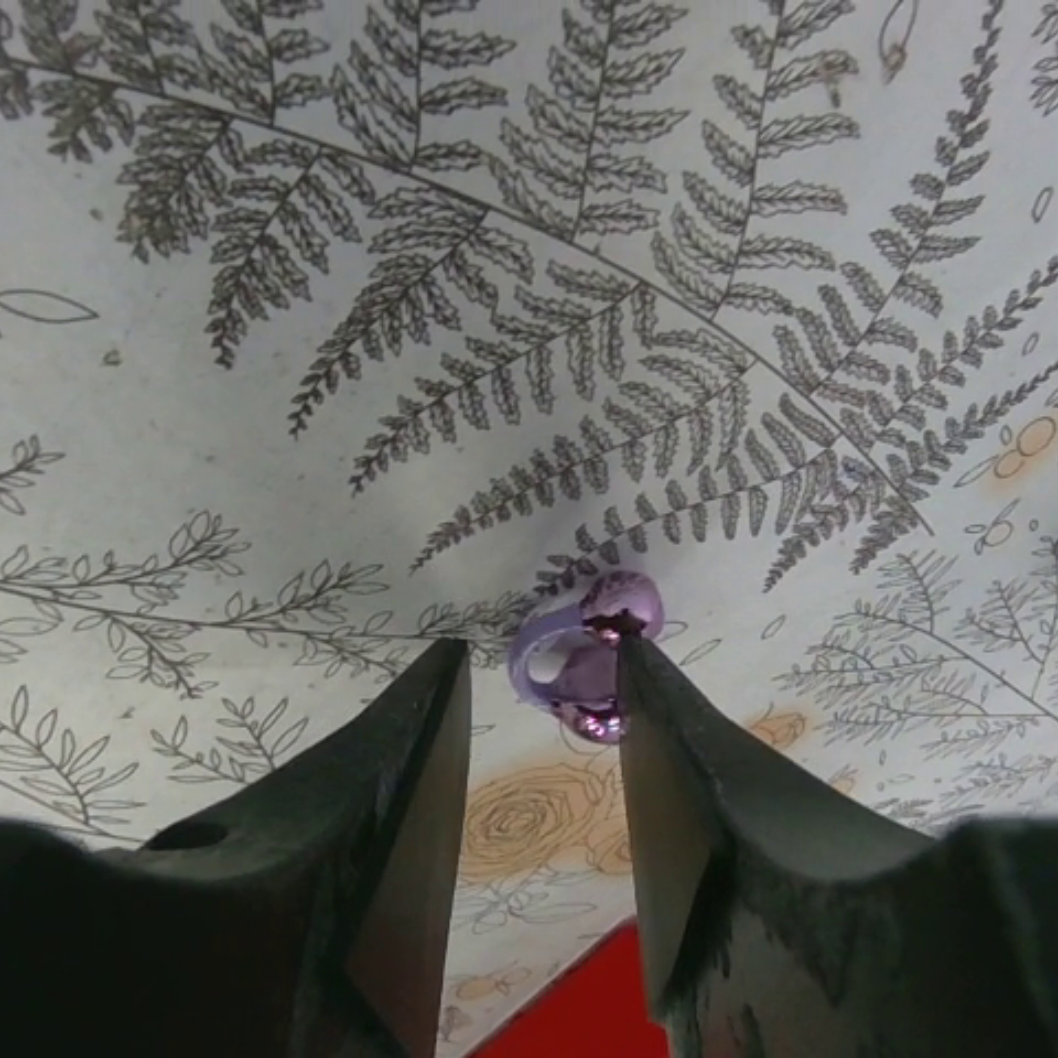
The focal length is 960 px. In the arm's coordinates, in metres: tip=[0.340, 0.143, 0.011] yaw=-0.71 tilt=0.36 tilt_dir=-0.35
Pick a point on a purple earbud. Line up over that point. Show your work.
Purple earbud: pixel (618, 611)
Spot straight below the gripper: (526, 623)
Offset right in the image: about 0.015 m
Offset up in the image: about 0.000 m
Image right, in the arm's axes = (cos(yaw), sin(yaw)) = (cos(-0.71), sin(-0.71)) = (0.758, -0.652)
Image up, in the arm's axes = (-sin(yaw), cos(yaw)) = (0.652, 0.758)
Move = offset right * image right + offset up * image up = 0.015 * (0.758, -0.652) + 0.000 * (0.652, 0.758) = (0.011, -0.010) m
Target = tip + move = (0.340, 0.143) + (0.011, -0.010) = (0.351, 0.133) m
Length of the move = sqrt(0.011^2 + (-0.010)^2) = 0.015 m
Already lined up (within 0.02 m)? 0.015 < 0.02, so yes
